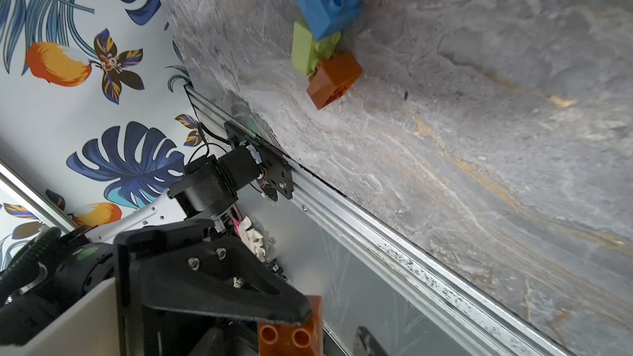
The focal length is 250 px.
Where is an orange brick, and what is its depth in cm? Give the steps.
Pixel: (290, 347)
Endpoints: (258, 339), (322, 337)
Size in the image = √((322 − 258)² + (339 − 337)²) = 64 px
Real size ≈ 2.9 cm
Depth = focal length × real size ÷ size in the image = 250 × 2.9 ÷ 64 = 11.3 cm
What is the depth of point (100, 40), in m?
0.469
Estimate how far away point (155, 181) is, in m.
0.656
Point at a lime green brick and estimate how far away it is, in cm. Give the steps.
Pixel: (310, 50)
Endpoints: (292, 44), (330, 56)
Size in the image = √((330 − 292)² + (56 − 44)²) = 40 px
Real size ≈ 3.1 cm
Depth = focal length × real size ÷ size in the image = 250 × 3.1 ÷ 40 = 19.4 cm
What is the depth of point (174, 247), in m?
0.139
